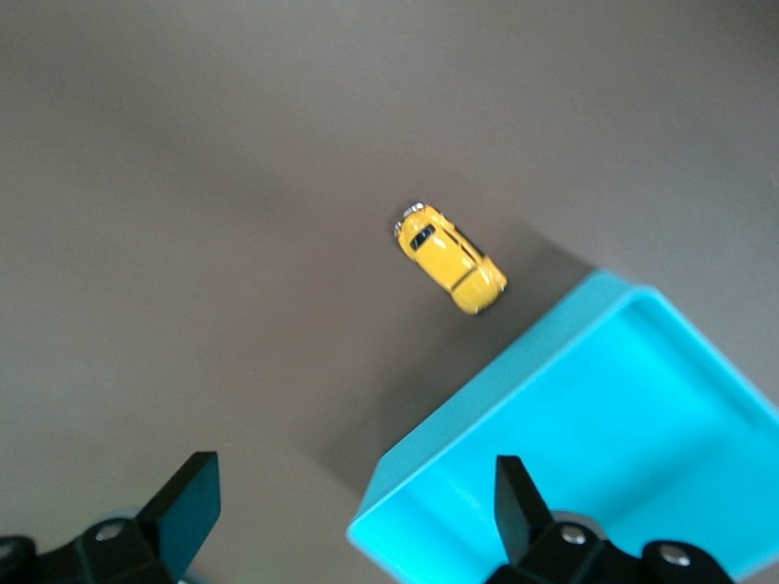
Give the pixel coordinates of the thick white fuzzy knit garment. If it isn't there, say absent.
absent
